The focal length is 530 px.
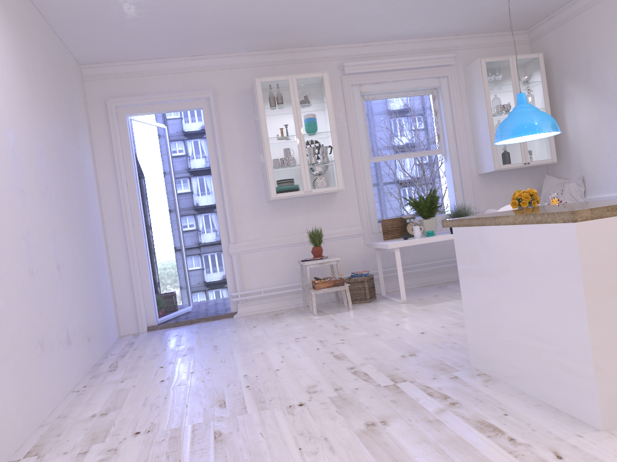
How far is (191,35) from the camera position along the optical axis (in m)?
5.29

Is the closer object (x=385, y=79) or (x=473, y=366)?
(x=473, y=366)

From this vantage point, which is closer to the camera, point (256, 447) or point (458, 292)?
point (256, 447)

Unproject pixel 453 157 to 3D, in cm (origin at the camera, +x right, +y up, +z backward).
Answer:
(177, 90, -654)

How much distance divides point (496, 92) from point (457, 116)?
1.75 ft

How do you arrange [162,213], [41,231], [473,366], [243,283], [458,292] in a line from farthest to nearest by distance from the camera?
[162,213] > [243,283] > [458,292] > [41,231] > [473,366]

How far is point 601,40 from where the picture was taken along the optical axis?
18.3 feet

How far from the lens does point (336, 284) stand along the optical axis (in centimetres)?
541

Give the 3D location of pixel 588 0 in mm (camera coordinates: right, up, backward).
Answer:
(2959, 2432, -5638)

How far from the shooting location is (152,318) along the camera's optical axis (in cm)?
589

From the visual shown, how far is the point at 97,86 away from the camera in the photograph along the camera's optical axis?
5768mm

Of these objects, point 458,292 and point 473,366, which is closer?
point 473,366

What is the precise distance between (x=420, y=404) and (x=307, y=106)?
3.93 metres

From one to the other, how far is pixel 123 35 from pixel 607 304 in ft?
15.3

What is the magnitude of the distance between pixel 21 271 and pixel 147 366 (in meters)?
1.39

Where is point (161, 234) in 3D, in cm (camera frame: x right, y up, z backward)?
(-178, -4, -644)

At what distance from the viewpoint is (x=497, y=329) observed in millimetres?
2693

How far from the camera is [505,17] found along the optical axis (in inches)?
238

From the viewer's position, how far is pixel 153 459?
2.35m

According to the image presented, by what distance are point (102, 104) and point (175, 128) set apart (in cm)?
342

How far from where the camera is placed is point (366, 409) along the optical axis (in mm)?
2582

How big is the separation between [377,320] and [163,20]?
3308mm

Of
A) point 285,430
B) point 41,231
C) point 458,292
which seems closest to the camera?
point 285,430
